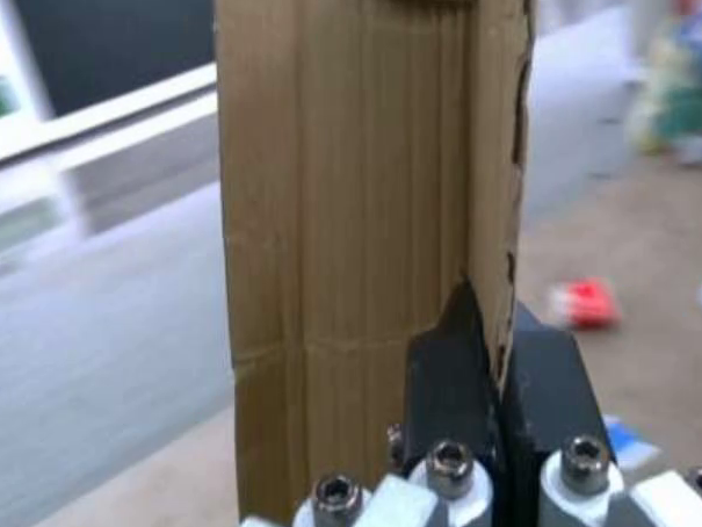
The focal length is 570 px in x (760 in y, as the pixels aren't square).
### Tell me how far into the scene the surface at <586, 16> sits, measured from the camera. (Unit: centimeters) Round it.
436 cm

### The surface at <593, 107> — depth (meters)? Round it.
2.37 m

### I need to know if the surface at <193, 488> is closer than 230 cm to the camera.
yes

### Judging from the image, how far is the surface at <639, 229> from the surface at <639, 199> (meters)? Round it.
0.18 m

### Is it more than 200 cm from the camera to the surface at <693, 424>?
no

